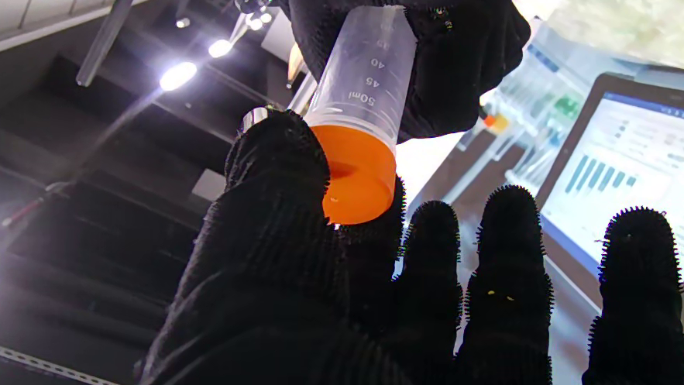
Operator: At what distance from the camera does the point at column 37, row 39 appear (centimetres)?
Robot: Looks like 403.9 centimetres.
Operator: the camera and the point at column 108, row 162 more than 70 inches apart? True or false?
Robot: True
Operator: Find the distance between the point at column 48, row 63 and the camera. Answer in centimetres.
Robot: 434.3 centimetres or so.
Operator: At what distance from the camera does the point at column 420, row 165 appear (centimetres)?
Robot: That's 115.2 centimetres.
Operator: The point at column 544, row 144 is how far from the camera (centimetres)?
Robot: About 82.5 centimetres.
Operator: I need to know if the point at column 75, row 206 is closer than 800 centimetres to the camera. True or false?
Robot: True
